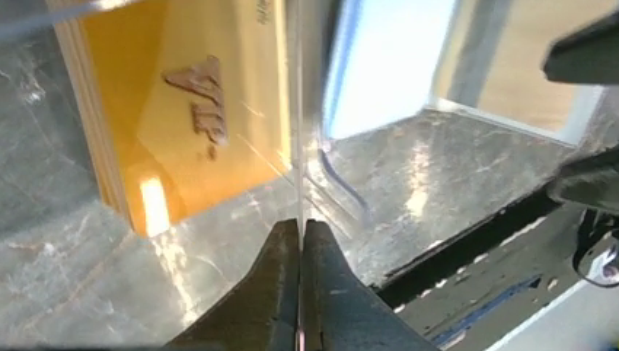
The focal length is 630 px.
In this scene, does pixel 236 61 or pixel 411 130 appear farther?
pixel 411 130

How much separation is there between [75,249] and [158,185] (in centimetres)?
5.2

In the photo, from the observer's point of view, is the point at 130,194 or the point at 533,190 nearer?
the point at 130,194

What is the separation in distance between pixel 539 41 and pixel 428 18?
0.152 ft

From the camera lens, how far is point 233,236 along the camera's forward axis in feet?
0.824

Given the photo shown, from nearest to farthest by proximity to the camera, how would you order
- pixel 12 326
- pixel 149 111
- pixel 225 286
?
1. pixel 149 111
2. pixel 12 326
3. pixel 225 286

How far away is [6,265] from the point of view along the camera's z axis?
0.196 m

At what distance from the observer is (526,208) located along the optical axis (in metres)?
0.406

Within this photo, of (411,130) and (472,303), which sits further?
(472,303)

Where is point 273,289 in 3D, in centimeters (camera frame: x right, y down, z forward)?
(-0.6, 1.8, 10.0)

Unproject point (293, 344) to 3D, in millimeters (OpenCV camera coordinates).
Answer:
(-2, 22, 84)

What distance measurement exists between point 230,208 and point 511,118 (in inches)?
4.69

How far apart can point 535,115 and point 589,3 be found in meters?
0.048

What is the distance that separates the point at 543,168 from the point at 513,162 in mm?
40

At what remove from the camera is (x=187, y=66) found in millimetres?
161

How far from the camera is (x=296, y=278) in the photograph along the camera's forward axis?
0.107 meters

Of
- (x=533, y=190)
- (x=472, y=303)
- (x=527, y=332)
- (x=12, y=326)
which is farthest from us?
(x=527, y=332)

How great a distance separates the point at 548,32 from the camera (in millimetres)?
235

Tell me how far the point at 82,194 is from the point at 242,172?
0.171 feet

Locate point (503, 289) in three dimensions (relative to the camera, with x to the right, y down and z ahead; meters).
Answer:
(0.134, 0.079, 0.440)

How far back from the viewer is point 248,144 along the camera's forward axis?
188 mm

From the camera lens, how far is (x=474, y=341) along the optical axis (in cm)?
44.9

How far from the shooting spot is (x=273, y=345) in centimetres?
7.9
